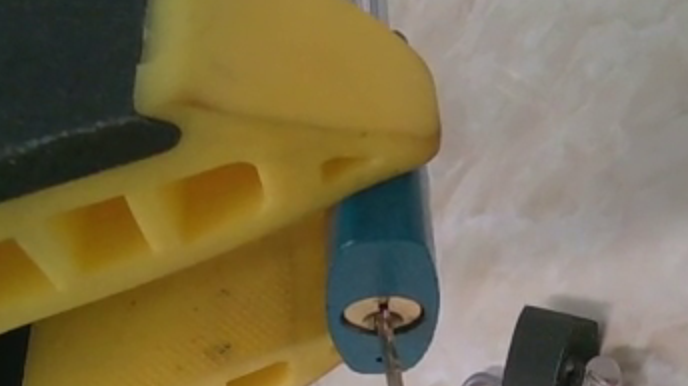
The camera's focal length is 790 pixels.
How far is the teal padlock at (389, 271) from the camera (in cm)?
9.7
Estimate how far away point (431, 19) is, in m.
0.436
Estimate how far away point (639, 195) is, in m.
0.238
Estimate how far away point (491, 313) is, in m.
0.288
